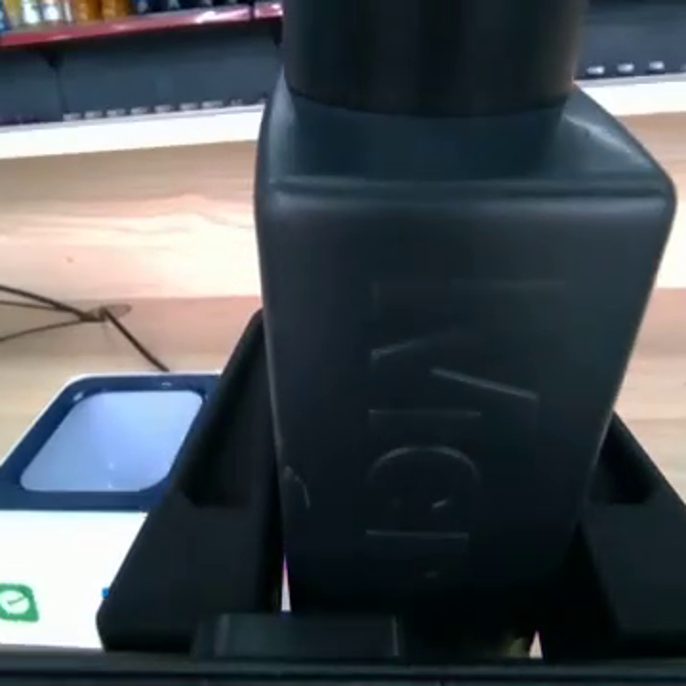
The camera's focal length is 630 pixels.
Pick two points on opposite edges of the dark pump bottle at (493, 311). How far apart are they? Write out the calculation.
Real span ≈ 3.6 cm
Edges: (265, 311), (643, 311)
Span in the image = 643 - 265 = 378 px
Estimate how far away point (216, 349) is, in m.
0.519
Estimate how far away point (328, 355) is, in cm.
6.1
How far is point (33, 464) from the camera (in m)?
0.266
